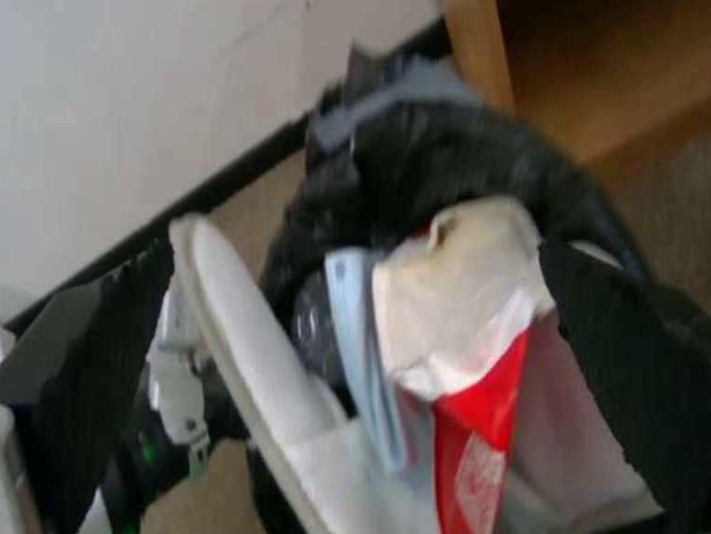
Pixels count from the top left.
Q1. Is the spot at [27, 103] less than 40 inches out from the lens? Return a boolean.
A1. true

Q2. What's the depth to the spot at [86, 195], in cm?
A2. 81.8 centimeters

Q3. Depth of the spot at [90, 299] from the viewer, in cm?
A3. 8.9 centimeters

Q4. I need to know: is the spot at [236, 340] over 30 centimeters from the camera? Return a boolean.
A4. false

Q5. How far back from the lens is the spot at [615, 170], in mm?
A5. 546 millimeters

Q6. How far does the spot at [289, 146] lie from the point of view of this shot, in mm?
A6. 840 millimeters

